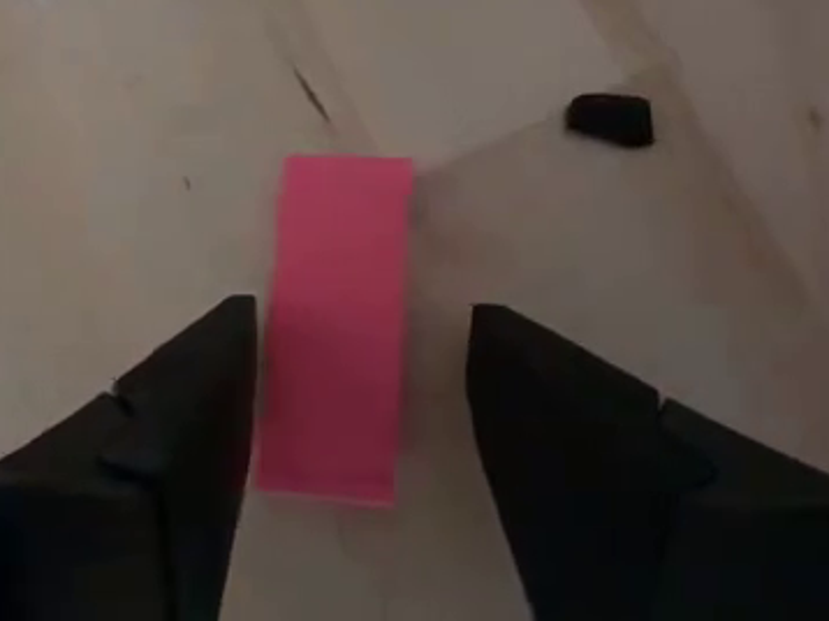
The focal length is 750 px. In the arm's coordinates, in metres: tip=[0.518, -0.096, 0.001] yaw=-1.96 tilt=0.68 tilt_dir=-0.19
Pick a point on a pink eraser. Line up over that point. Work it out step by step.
Pink eraser: pixel (336, 325)
Going straight down, the gripper lands at: (375, 341)
Error right in the picture ≈ -0.005 m
Error up in the picture ≈ 0.002 m
Picture right, in the arm's axes = (cos(yaw), sin(yaw)) = (cos(-1.96), sin(-1.96)) = (-0.379, -0.925)
Picture up, in the arm's axes = (-sin(yaw), cos(yaw)) = (0.925, -0.379)
Move = error right * picture right + error up * picture up = -0.005 * (-0.379, -0.925) + 0.002 * (0.925, -0.379) = (0.004, 0.004) m
Goal = tip + move = (0.518, -0.096) + (0.004, 0.004) = (0.522, -0.092) m
Length of the move = sqrt(0.004^2 + 0.004^2) = 0.006 m
Lined up to begin with (within 0.02 m)? 0.006 < 0.02, so yes
